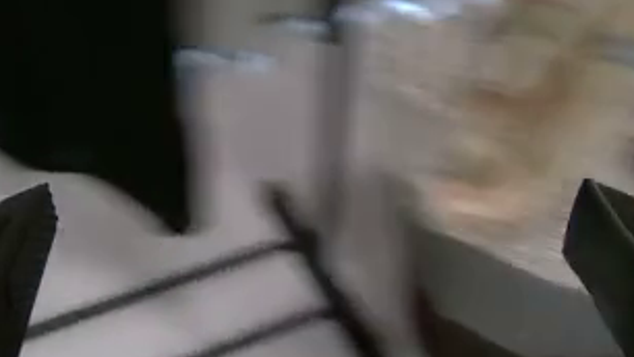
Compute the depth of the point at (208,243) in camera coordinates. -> Maybe 110.5 centimetres.
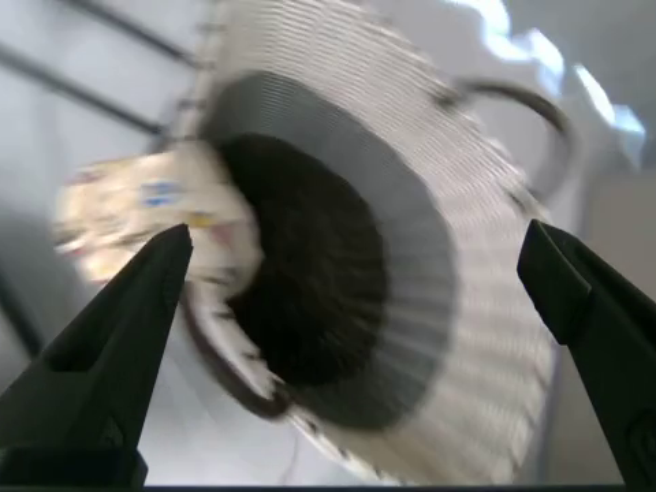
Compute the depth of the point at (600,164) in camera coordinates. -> Maybe 122.2 centimetres.
